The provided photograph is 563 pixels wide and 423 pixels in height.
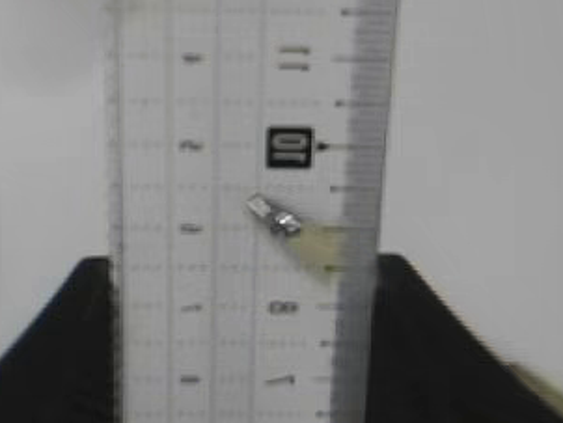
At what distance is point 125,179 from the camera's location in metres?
0.099

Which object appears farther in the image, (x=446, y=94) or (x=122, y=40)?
(x=446, y=94)

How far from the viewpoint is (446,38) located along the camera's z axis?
0.309 m

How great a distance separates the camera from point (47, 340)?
9.6cm

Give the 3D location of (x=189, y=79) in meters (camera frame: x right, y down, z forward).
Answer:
(-0.010, -0.014, 0.094)

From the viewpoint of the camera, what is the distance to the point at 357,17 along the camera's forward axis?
93mm

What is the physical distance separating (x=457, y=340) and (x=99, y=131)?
7.85 inches

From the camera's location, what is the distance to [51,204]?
27.1 cm

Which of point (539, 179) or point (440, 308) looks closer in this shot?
point (440, 308)

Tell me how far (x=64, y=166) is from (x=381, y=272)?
0.600 ft

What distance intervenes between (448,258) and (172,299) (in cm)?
19.6

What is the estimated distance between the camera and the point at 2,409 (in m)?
0.084

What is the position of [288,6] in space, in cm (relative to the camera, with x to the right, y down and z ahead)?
(0.1, -2.1, 9.2)

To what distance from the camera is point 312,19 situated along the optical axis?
0.304 feet

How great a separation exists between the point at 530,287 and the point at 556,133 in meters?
0.054

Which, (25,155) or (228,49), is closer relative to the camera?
(228,49)

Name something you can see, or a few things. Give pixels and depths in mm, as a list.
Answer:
- ruler [260,53]: 93 mm

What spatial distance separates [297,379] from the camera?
111 millimetres
